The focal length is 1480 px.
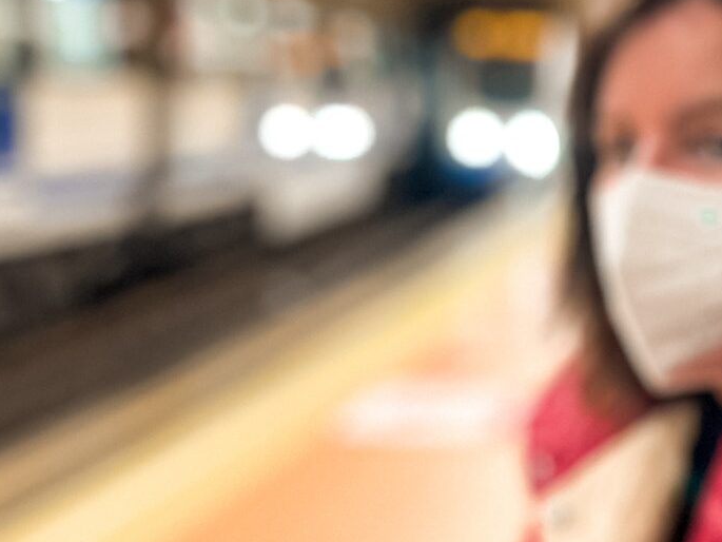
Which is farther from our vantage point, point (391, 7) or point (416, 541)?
point (391, 7)

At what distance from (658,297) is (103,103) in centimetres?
752

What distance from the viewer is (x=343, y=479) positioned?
476 centimetres

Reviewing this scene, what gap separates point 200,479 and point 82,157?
15.4 ft

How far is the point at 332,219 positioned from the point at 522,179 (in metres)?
5.61

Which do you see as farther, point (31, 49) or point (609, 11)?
point (31, 49)

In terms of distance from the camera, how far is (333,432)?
5491 millimetres

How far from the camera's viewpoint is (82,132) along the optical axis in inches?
358

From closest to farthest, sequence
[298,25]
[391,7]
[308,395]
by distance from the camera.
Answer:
[308,395] → [298,25] → [391,7]

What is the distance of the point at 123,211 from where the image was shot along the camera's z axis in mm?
10123

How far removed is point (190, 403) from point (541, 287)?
3.22 meters

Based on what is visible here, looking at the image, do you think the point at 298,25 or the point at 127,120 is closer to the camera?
the point at 127,120

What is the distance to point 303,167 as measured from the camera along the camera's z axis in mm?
14637

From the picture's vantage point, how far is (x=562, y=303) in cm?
263

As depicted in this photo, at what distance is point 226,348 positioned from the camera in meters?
8.89

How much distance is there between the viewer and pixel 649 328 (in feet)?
7.20

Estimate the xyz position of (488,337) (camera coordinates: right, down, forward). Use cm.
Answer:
(67, 35, 786)

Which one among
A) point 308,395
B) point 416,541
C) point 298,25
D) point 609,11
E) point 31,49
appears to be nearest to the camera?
point 609,11

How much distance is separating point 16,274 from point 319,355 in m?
1.88

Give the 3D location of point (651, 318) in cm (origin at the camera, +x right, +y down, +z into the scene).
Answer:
(43, 7, 219)

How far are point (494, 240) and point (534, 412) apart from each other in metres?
11.1

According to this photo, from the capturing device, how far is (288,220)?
47.1 feet

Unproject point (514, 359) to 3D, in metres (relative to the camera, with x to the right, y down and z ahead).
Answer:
(0.73, 0.42, 7.09)
